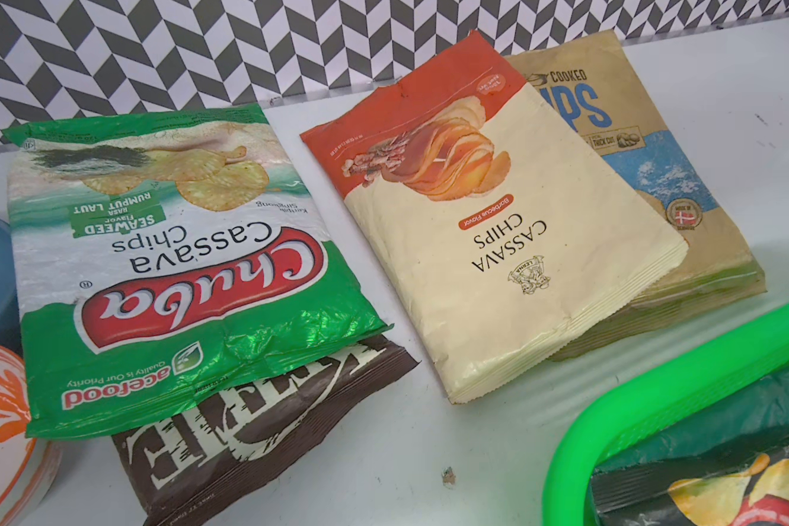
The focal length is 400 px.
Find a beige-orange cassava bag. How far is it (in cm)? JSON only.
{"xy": [517, 242], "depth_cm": 30.9}
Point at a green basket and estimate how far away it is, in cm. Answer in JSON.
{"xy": [679, 388], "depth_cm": 20.0}
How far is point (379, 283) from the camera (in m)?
0.324
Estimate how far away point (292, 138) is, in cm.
40.4
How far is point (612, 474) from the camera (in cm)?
22.6
